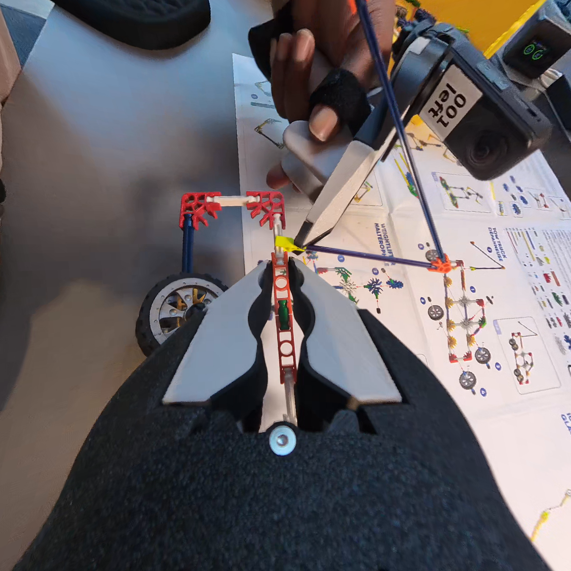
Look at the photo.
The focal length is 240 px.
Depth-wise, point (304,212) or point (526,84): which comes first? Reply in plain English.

Checking point (304,212) against point (526,84), the one with less depth is point (304,212).

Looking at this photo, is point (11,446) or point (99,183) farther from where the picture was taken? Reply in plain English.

In this photo, of point (11,446) and point (99,183), the more distant one is point (99,183).

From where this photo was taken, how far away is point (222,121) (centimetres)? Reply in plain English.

The camera is separated from point (222,121) by 22.1 centimeters.

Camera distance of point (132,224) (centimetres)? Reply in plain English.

Point (132,224) has a depth from the camera of 17.0 centimeters.

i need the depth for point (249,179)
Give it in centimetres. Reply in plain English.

From the lens, point (249,179) is about 20.8 centimeters away.

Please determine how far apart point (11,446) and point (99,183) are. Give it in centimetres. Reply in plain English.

The 3D distance between point (11,446) and point (99,183) comes to 16.3 centimeters.

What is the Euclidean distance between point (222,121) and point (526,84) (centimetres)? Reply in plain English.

The Euclidean distance from point (222,121) to point (526,84) measures 55.8 centimeters.

